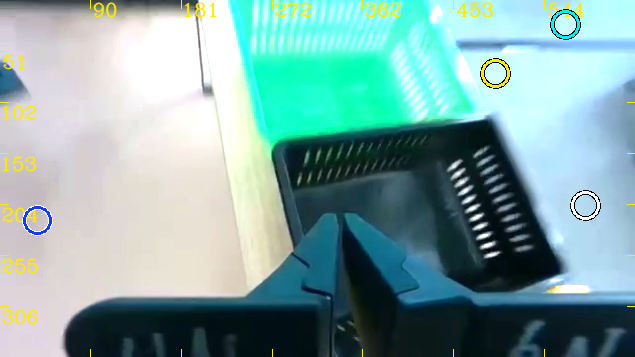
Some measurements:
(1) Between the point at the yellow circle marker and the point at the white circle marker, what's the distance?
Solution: 65.9cm
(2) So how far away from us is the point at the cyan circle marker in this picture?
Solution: 165.2cm
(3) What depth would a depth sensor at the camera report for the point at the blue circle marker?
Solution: 30.9cm
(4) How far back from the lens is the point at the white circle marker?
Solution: 129.5cm
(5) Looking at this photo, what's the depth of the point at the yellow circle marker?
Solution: 141.8cm
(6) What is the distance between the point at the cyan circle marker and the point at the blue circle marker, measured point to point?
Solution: 221.9cm
